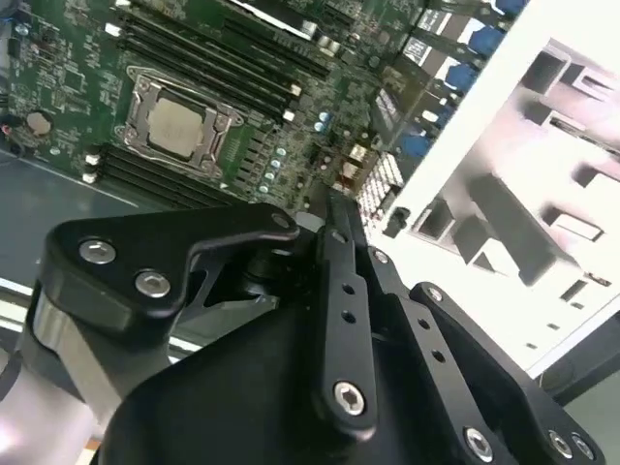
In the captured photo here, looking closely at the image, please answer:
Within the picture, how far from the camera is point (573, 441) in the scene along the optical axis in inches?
3.21

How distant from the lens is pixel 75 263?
2.77 inches

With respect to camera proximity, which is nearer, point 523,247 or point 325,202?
point 325,202

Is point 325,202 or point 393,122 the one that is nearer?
point 325,202

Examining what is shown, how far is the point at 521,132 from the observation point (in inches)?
13.44

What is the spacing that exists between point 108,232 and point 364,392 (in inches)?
2.40

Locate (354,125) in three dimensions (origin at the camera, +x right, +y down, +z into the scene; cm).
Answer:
(3.9, -9.0, 33.3)

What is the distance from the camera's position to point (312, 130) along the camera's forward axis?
13.26 inches

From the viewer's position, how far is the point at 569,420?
87mm

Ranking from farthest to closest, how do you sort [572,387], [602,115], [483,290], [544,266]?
[572,387], [483,290], [602,115], [544,266]

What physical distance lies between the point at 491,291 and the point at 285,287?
15.85 inches

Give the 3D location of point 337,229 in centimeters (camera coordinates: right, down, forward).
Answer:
(1.0, 0.0, 13.3)

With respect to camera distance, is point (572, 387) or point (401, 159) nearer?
point (401, 159)

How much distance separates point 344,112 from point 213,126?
114mm

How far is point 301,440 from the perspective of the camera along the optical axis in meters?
0.062

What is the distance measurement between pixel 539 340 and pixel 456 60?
0.430m

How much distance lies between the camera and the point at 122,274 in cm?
7.3

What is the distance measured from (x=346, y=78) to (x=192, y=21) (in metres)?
0.128

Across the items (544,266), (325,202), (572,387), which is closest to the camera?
(325,202)

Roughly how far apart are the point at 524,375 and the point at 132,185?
36.3 centimetres

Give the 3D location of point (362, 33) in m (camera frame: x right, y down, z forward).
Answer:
(0.042, -0.152, 0.295)

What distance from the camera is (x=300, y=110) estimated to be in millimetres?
326

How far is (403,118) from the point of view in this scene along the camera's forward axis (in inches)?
8.83
